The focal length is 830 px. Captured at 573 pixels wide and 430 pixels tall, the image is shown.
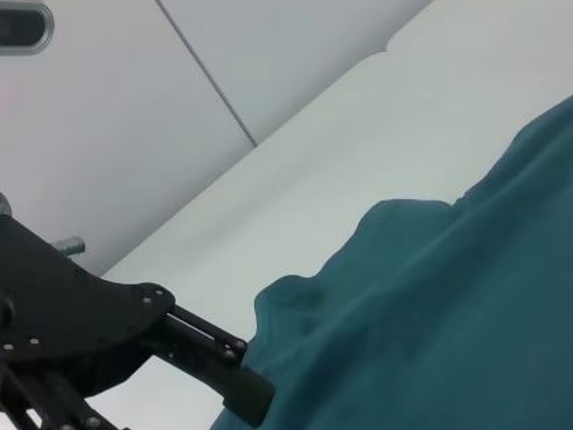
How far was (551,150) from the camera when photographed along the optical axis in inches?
21.16

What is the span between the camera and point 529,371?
1.338 ft

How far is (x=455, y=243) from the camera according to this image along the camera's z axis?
0.505 m

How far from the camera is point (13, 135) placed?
749mm

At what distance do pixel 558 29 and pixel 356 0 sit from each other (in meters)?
0.242

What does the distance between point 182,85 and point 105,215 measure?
0.144m

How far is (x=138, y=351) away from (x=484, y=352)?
18.1 cm

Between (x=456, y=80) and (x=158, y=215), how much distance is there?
1.038ft

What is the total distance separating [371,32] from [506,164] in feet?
1.182

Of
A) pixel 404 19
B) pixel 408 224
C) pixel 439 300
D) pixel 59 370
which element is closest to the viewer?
pixel 59 370

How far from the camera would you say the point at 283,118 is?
33.51 inches

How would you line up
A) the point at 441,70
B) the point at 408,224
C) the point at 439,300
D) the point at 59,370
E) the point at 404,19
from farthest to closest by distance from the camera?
the point at 404,19, the point at 441,70, the point at 408,224, the point at 439,300, the point at 59,370

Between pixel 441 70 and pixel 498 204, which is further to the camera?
pixel 441 70

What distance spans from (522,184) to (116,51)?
0.411 m

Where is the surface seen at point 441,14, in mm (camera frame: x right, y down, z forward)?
(151, -195, 826)

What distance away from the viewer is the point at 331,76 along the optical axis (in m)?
0.857

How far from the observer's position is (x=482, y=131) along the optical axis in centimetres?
61.1

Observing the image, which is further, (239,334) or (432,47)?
(432,47)

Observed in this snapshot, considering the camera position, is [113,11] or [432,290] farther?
[113,11]

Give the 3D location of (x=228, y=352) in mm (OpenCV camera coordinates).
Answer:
(-27, 64, 383)

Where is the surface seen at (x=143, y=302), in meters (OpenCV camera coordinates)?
(-0.066, 0.041, 0.382)

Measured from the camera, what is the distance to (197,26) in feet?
2.601

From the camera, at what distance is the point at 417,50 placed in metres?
0.792
